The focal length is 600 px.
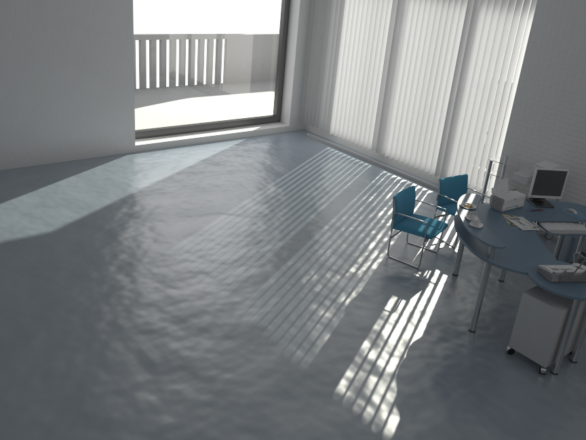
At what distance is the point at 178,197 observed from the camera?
25.2 ft

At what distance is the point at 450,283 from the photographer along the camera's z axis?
623cm

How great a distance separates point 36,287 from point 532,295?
432cm

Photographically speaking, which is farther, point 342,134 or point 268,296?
point 342,134

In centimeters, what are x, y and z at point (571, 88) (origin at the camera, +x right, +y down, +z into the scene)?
(326, -154, 698)

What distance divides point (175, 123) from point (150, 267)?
4333 mm

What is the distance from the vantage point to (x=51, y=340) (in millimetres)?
4805

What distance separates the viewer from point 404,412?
14.4 feet

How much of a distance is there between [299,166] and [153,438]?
581cm

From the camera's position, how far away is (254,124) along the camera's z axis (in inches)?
422

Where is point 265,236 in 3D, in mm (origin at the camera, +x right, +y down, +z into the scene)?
(-312, 189, 6857)

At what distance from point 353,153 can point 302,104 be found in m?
1.55

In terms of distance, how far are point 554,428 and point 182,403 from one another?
2.69 meters

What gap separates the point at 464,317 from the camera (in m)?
5.65

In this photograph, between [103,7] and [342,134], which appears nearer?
[103,7]

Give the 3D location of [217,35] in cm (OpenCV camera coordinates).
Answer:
(-122, -297, 966)

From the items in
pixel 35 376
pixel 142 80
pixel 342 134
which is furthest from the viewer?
pixel 342 134

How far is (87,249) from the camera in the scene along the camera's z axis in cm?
621

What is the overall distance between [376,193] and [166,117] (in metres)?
3.64

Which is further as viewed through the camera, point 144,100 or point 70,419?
point 144,100

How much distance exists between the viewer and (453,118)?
8407 millimetres

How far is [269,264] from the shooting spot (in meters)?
6.26

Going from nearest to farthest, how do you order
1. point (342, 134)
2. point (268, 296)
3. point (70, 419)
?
point (70, 419)
point (268, 296)
point (342, 134)
